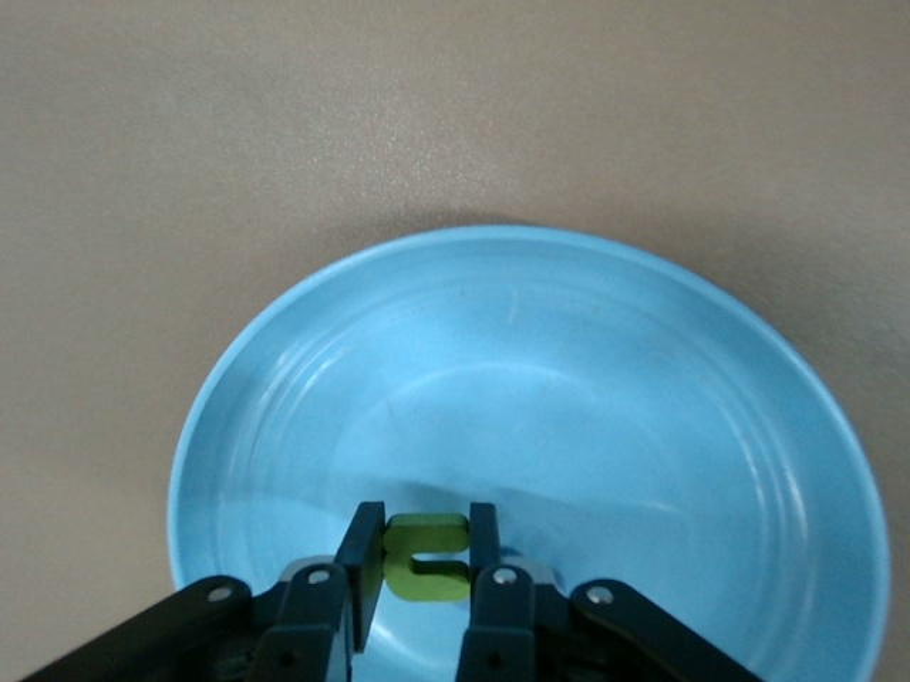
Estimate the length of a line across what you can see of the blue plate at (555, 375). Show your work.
Actual span ≈ 17.6 cm
Opposite edges: (204, 382), (874, 488)
Apparent span = √((874 − 204)² + (488 − 382)²) = 678 px
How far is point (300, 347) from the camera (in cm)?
15.8
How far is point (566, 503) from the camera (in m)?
0.168
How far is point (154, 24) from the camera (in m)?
0.160
